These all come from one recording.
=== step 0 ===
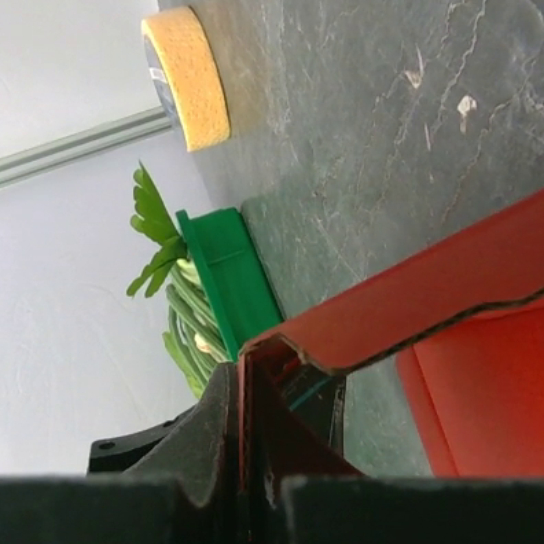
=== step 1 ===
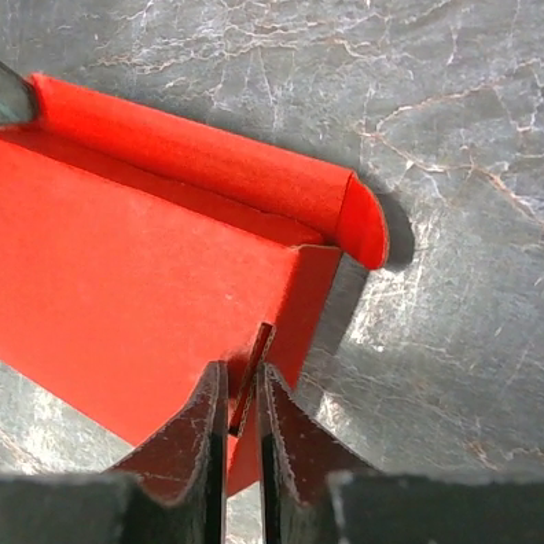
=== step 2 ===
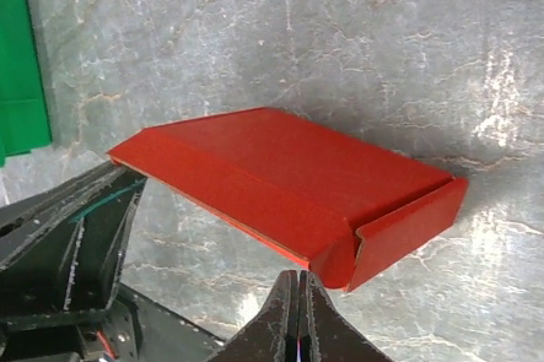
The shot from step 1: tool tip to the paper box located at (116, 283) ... 5.1 centimeters
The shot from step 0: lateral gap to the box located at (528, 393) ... right: 8.3 centimeters
